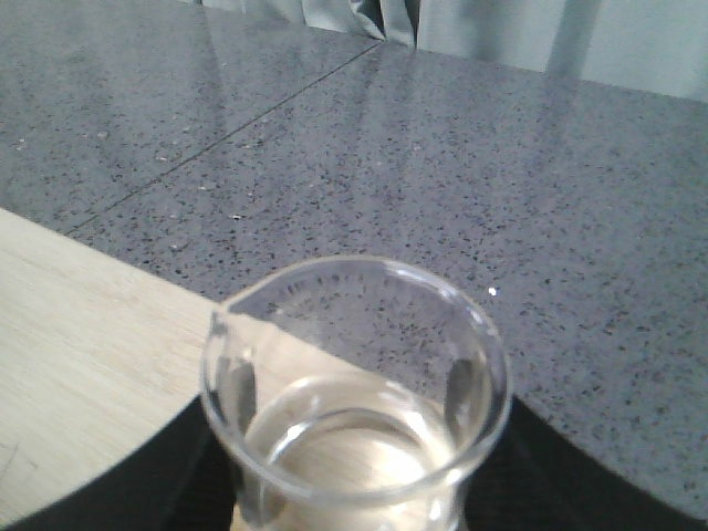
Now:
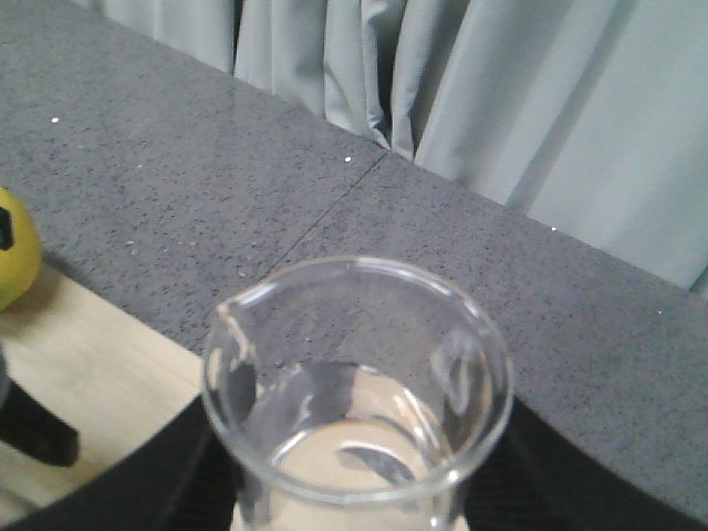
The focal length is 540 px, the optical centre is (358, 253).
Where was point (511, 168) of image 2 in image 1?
[543, 20]
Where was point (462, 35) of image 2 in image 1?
out of view
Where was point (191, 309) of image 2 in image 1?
[77, 196]
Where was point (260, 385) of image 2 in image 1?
moved
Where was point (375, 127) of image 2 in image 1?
[359, 11]
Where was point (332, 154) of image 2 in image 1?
[308, 49]
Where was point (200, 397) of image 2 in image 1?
on the gripper
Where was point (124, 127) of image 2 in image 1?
[55, 51]
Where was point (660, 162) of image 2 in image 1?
out of view
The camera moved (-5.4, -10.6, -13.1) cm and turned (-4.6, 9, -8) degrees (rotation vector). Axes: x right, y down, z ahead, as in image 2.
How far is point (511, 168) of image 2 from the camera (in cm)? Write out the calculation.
Same point in image 1: (543, 20)
Lens distortion: small
With the camera's turn undone = (543, 20) rotated by (4.6, -9, 8) degrees = (490, 1)
Disparity in y = 1 - 168 = -167 px
Pixels from centre = 1 - 253 = -252 px
Depth = (focal length * move down - pixels from centre * move ahead) / disparity = (540 * (-10.6) - (-252) * (-13.1)) / (-167) = (-5724 - 3301.2) / (-167) = -9025.2 / (-167) = 54.0 cm
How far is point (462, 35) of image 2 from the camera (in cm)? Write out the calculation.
Same point in image 1: out of view, so can't triangulate
Depth by eye: about 46.6 cm
